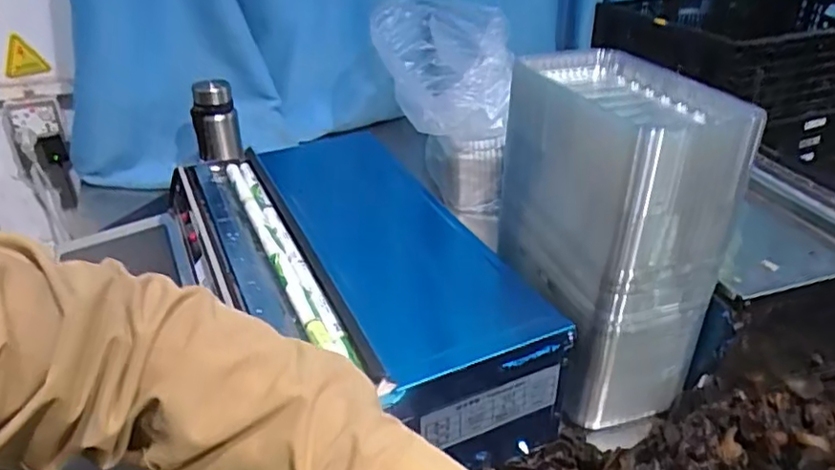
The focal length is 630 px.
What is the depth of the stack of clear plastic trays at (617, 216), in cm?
67.9
